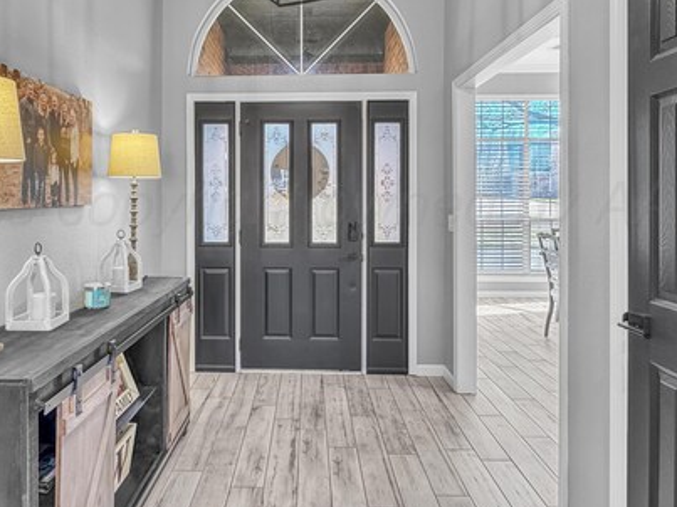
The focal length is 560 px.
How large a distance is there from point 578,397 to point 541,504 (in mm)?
697

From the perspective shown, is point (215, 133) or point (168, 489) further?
point (215, 133)

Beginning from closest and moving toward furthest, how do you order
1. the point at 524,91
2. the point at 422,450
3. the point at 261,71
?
the point at 422,450
the point at 261,71
the point at 524,91

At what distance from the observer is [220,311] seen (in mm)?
4419

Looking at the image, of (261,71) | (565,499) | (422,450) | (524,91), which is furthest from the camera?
(524,91)

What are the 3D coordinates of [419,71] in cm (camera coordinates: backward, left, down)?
(-428, -61, -142)

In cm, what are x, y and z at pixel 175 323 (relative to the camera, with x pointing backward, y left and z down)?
(-300, 89, 37)

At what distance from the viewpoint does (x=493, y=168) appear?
25.3 feet

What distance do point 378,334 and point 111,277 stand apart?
7.56 ft

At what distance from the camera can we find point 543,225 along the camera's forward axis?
7.70 metres

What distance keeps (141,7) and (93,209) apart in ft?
5.39

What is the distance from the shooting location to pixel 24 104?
2.05 metres

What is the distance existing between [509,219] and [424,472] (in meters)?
5.36

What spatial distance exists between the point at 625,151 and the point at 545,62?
6.11 metres

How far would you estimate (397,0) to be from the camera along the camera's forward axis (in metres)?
4.23

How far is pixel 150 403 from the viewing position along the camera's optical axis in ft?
9.47

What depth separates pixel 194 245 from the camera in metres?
4.32

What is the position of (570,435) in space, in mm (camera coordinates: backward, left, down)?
(-2451, -939, 736)

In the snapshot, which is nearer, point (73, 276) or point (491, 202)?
point (73, 276)

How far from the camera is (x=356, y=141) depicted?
4.33m

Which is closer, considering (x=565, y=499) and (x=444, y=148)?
(x=565, y=499)

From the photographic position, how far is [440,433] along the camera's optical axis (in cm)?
348

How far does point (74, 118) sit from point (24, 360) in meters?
1.37
